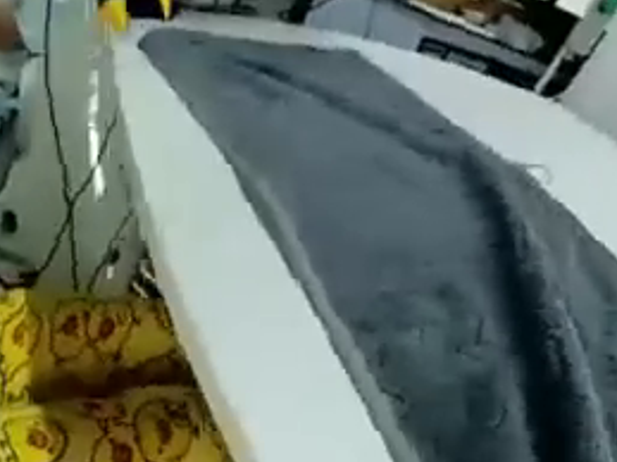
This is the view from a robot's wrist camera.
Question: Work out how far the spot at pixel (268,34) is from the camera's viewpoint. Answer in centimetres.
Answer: Roughly 74.1 cm from the viewpoint.

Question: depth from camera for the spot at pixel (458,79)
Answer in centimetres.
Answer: Estimated at 90.9 cm.

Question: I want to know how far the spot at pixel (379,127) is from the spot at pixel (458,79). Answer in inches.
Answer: They're about 20.6 in apart.

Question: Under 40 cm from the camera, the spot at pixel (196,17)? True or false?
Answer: False.

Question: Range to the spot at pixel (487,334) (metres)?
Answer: Its depth is about 0.252 m.

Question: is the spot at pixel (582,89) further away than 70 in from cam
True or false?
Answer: True.

